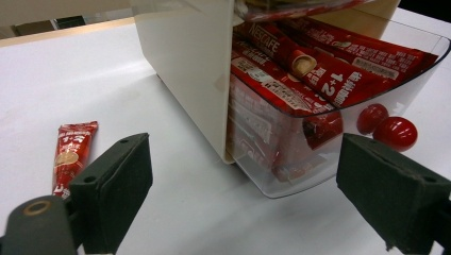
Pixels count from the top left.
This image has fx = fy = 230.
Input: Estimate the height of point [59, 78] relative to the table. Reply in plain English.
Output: It's 0 mm up.
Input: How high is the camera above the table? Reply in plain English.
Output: It's 136 mm up.
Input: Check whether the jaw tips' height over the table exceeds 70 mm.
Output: Nope.
